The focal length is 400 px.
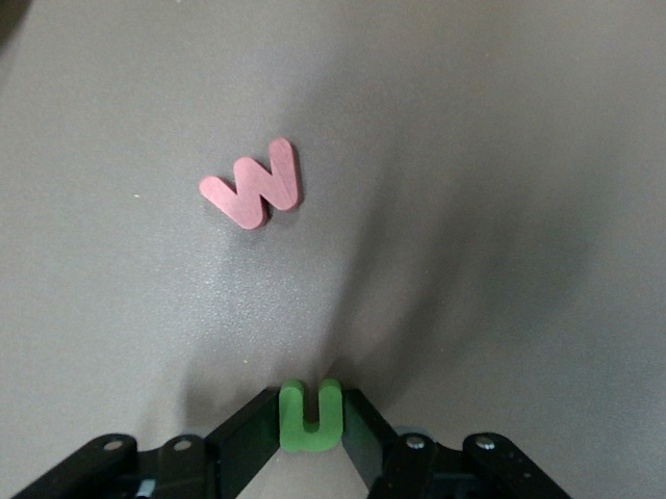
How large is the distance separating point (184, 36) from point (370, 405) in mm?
148

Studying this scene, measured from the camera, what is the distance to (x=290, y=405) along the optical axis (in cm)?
14.1

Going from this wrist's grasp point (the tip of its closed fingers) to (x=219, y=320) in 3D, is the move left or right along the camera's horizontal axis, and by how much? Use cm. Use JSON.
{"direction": "left", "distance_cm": 3.3}

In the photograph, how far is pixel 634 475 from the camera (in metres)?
0.15

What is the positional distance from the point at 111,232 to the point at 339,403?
4.08 inches

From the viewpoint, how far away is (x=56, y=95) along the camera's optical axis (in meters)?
0.14

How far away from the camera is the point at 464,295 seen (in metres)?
0.15

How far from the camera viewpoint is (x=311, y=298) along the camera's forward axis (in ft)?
0.49

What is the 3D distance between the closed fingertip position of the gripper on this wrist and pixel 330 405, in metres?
0.03

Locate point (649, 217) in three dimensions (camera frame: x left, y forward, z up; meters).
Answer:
(-0.117, 0.149, 0.014)

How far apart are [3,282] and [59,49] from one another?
0.09m

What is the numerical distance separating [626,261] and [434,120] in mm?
89

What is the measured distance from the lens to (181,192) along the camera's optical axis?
147 millimetres

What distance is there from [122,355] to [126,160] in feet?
0.24

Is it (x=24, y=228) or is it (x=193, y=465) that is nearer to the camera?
(x=193, y=465)

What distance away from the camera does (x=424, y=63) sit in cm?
14.6

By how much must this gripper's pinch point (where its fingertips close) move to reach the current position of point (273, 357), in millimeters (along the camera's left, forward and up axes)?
(13, -15, 24)

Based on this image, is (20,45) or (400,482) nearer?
(400,482)

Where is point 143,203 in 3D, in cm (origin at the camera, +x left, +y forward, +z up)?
(7.1, 14.7, 1.9)

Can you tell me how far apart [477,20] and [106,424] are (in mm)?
203

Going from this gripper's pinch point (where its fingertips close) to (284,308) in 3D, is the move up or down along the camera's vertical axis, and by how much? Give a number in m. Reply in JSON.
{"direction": "up", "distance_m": 0.042}

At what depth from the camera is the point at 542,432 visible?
151 mm

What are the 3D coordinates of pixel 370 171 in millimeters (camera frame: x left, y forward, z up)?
(-13, 147, 30)

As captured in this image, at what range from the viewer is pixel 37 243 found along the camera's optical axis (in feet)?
0.48
